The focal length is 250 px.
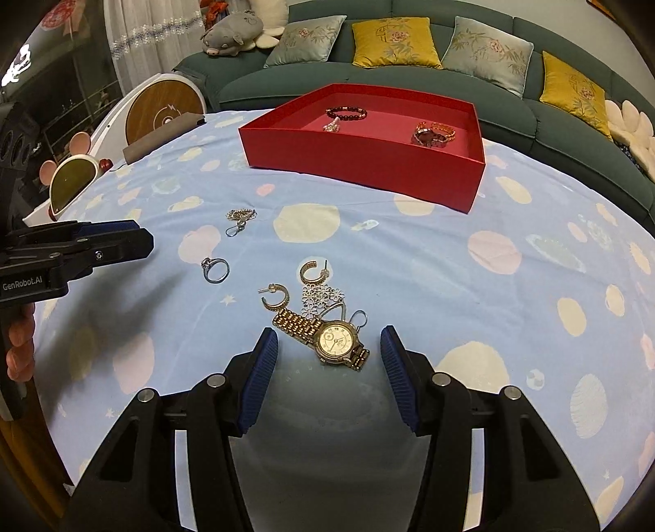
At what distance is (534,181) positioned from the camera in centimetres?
22.0

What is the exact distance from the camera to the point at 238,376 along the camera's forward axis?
0.272ft

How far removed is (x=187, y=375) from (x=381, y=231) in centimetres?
16.2

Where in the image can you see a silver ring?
[215,268]

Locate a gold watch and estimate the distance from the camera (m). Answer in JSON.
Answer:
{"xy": [337, 339], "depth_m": 0.122}

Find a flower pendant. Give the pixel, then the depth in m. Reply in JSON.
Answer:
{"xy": [323, 295], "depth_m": 0.151}

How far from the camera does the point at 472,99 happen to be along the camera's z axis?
1.955 ft

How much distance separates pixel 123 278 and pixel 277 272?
154mm

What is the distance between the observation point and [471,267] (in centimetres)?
15.4

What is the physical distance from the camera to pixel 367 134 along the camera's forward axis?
0.300 m

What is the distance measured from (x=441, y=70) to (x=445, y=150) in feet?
3.073

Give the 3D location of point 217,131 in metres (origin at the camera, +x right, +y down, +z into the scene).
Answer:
(-0.202, -0.247, 0.384)

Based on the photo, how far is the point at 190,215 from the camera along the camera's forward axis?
220 millimetres

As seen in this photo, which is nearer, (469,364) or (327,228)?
(469,364)

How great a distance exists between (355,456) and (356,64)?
1306mm

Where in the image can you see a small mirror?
(71, 180)

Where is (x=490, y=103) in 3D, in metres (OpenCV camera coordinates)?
(0.537, -0.534, 0.573)

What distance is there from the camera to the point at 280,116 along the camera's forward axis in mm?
277

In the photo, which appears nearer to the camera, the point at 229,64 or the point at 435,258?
the point at 435,258

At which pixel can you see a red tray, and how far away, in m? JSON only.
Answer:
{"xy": [360, 167], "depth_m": 0.207}

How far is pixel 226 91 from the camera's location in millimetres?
970

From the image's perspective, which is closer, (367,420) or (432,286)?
(367,420)
